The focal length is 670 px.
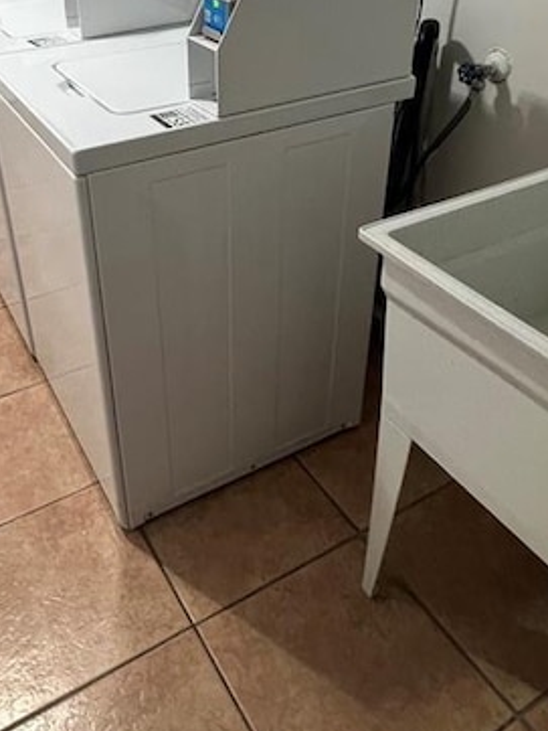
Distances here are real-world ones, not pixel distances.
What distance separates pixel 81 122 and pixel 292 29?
399 millimetres

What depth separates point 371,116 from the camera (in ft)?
4.25

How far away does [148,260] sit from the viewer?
3.85ft

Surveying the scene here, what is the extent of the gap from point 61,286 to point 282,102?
573 mm

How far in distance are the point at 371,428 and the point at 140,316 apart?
0.84m

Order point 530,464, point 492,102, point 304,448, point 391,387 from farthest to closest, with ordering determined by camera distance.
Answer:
point 304,448, point 492,102, point 391,387, point 530,464

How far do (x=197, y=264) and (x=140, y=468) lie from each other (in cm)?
49

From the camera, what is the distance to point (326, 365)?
5.44ft

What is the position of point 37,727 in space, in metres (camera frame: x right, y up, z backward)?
(-0.43, -0.61, -1.29)

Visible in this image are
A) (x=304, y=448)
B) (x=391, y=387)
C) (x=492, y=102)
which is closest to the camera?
(x=391, y=387)

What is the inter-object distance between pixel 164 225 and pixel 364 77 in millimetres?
485

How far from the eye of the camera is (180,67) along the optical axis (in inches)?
51.6

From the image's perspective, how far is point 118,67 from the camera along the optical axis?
1.30 meters

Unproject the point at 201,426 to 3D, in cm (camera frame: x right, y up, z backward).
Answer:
(-17, -11, -151)

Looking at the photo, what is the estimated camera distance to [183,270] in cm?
123

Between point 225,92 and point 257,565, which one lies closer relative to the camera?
point 225,92

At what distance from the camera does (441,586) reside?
156cm

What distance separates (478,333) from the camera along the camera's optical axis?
2.99ft

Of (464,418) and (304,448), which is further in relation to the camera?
(304,448)

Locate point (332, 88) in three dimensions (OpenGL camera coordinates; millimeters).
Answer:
(108, 527, -1204)

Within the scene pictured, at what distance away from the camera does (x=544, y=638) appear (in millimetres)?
1493

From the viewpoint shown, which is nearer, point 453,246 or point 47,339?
point 453,246

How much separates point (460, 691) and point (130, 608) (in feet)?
2.06
